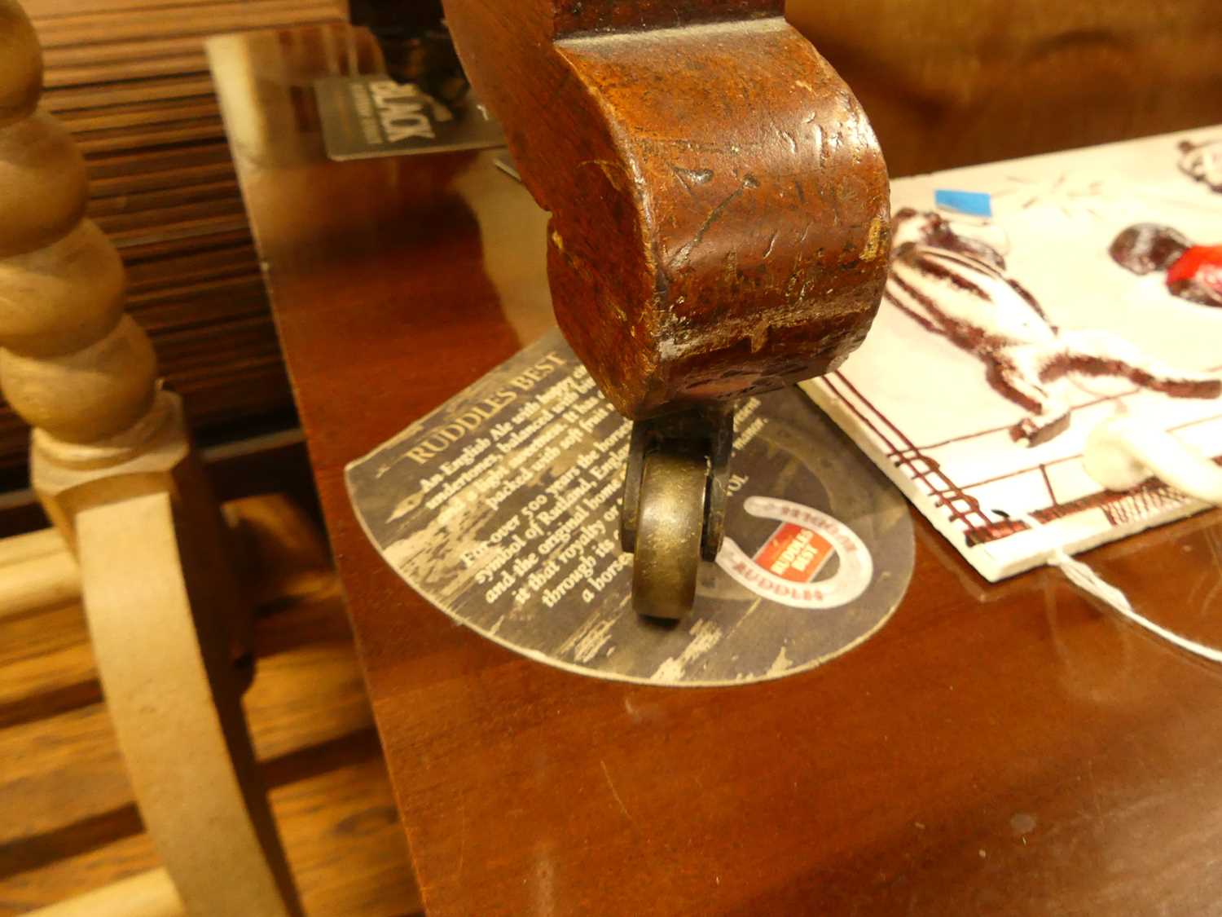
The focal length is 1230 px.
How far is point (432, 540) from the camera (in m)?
0.21
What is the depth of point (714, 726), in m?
0.19
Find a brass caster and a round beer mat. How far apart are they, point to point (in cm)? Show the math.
Brass caster: at (676, 504), depth ~ 18.7 cm
Round beer mat: at (567, 567), depth ~ 20.9 cm
Difference in the image plane ~ 2.1 cm
Depth difference = 20.9 - 18.7 = 2.2 cm
Distance = sqrt(difference in the image plane**2 + depth difference**2) = sqrt(2.1**2 + 2.2**2) = 3.0 cm
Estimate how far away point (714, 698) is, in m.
0.19
